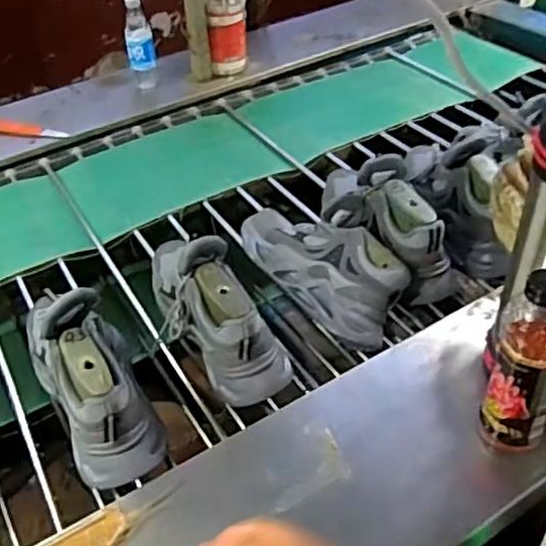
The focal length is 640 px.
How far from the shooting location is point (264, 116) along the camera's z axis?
1408 mm

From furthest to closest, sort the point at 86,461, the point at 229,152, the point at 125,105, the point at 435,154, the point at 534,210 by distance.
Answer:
1. the point at 125,105
2. the point at 229,152
3. the point at 435,154
4. the point at 86,461
5. the point at 534,210

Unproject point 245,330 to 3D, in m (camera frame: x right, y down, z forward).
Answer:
(-0.035, 0.069, 0.778)

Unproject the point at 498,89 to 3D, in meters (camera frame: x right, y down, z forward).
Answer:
(0.495, -0.409, 1.433)

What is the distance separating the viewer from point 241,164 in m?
1.27

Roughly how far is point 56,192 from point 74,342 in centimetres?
55.4

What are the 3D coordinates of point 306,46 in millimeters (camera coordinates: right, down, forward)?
(81, -563, 1587)

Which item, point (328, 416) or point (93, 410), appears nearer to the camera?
point (93, 410)

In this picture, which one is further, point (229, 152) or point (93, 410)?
point (229, 152)

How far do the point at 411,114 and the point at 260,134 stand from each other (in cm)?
33.6

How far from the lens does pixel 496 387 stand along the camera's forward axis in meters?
0.71

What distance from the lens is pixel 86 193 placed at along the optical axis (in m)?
1.22

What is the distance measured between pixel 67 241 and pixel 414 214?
0.59 metres

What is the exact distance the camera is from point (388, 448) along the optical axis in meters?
0.75

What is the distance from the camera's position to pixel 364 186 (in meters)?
0.98

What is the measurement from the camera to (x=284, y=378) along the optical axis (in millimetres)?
847

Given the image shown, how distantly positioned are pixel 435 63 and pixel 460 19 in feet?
0.84

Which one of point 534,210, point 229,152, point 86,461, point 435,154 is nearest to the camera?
point 534,210

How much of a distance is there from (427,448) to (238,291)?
0.28 meters

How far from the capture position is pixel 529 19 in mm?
1739

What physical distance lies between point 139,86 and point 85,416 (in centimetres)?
97.1

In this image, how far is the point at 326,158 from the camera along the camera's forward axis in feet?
4.17

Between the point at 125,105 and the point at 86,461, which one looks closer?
the point at 86,461
